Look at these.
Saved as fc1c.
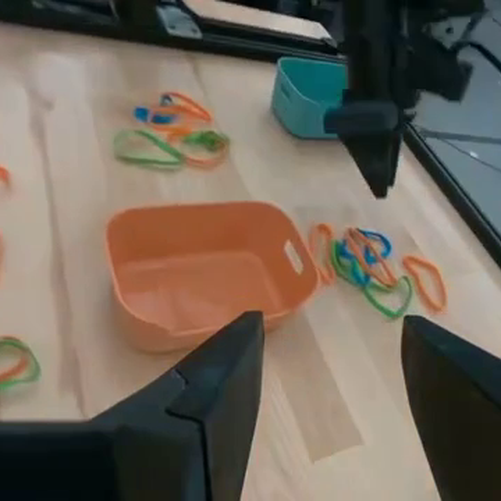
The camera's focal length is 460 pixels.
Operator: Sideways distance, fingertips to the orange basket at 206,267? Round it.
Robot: Left by 9 cm.
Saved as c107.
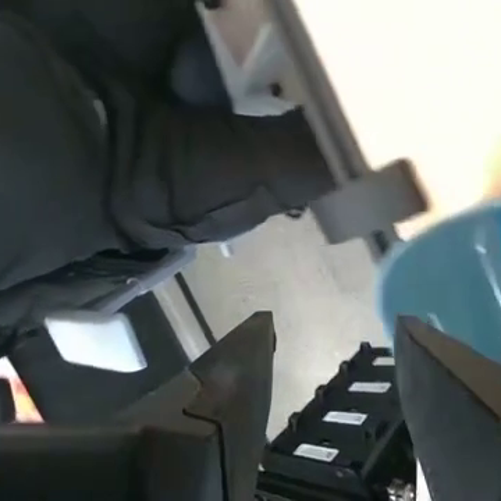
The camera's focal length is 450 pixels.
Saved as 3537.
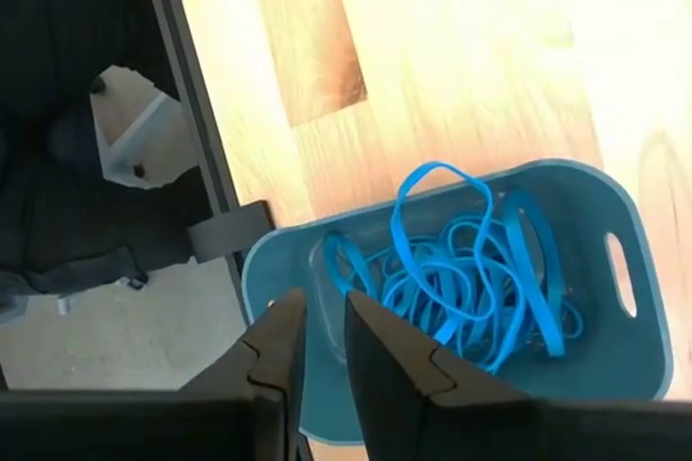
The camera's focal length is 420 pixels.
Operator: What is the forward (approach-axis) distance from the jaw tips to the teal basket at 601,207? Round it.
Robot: 5 cm.
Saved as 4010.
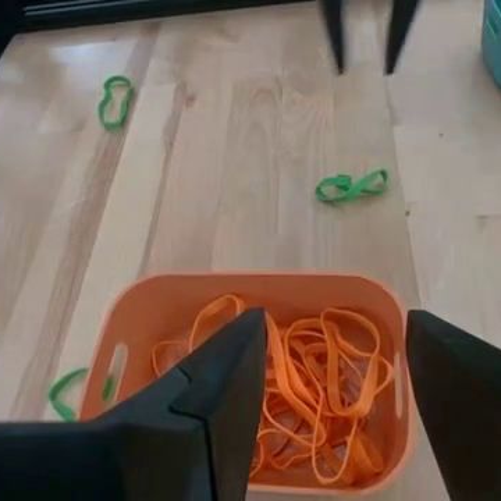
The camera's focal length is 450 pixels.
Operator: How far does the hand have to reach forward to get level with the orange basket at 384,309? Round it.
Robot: 11 cm.
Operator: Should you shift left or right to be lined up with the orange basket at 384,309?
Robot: Right.
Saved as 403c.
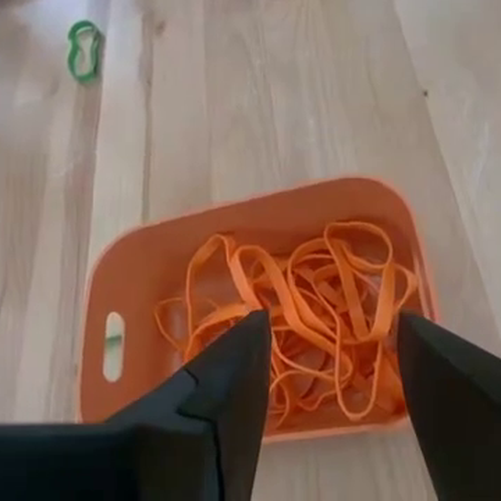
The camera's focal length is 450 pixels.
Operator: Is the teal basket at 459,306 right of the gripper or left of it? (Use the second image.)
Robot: Right.
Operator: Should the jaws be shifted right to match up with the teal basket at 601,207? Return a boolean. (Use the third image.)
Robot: True
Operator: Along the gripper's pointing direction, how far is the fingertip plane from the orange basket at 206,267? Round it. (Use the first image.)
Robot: 27 cm.
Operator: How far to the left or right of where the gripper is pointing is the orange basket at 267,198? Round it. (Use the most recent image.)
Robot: Left by 2 cm.
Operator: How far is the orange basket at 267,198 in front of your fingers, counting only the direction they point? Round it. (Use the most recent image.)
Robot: 11 cm.
